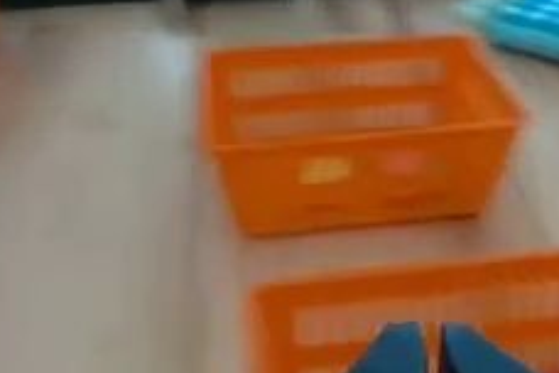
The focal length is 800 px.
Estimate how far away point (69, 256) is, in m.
0.373
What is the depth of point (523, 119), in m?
0.363
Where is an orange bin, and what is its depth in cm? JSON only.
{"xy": [310, 163], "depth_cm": 35.7}
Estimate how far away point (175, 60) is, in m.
0.569
